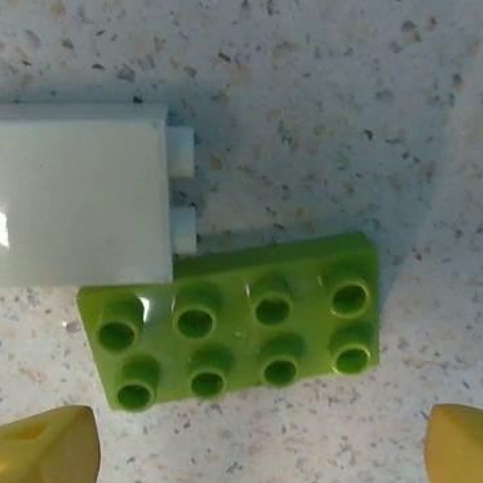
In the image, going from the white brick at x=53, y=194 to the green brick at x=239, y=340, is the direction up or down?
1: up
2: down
2
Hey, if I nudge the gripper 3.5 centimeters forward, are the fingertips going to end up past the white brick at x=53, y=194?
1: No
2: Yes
2
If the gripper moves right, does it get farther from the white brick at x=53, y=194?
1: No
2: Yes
2
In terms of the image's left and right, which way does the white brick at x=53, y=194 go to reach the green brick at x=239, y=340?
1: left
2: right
2
